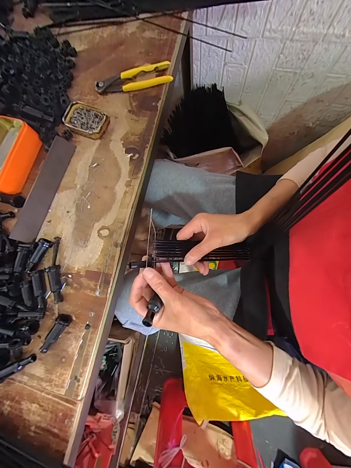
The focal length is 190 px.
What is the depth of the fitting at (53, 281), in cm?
34.9
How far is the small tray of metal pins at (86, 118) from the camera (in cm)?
41.0
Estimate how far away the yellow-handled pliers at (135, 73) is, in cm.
42.1
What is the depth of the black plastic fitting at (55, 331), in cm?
33.1
